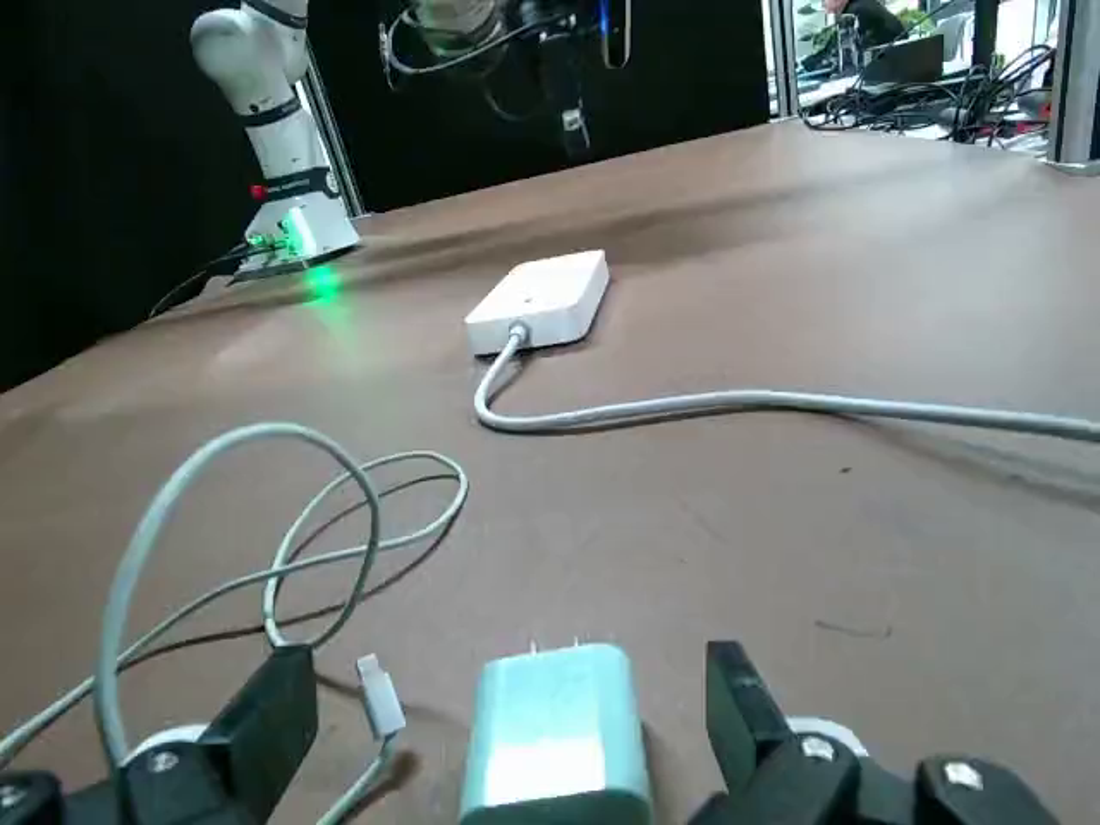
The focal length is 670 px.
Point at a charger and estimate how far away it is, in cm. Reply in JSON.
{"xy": [556, 755], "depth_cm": 14.9}
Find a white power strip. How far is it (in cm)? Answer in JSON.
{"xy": [552, 296], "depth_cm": 48.8}
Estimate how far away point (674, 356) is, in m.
0.41
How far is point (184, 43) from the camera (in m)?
1.09
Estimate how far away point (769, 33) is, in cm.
157.8
